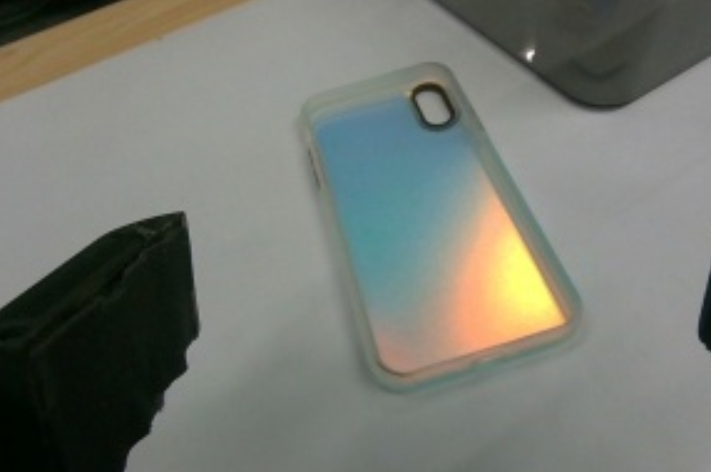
Edge to edge, the phone case spans 75mm.
